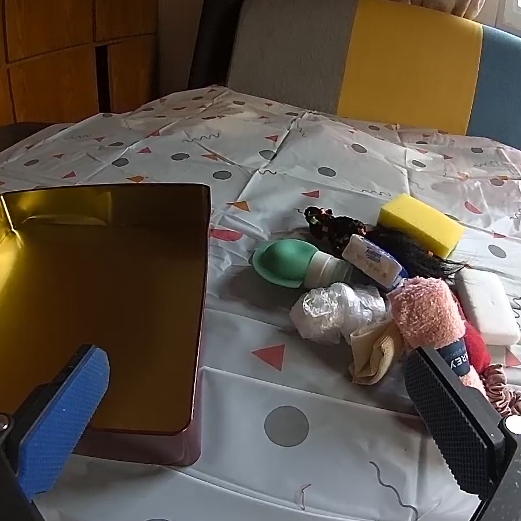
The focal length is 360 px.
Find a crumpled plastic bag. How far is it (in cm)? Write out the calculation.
Position in the image: (334, 310)
Opposite edges: (322, 287), (352, 334)
Size in the image = sqrt((352 - 322)^2 + (334 - 287)^2) = 56 px
True size: about 4.4 cm
Depth = focal length * true size / size in the image = 360 * 4.4 / 56 = 28.3 cm
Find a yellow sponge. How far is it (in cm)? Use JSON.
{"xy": [419, 224], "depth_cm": 39.8}
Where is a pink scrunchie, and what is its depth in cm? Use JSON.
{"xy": [506, 391], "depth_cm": 22.2}
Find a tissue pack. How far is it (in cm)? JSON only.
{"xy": [374, 261], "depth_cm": 29.1}
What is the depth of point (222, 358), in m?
0.264
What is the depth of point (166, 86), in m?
1.494
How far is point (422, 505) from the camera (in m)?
0.170
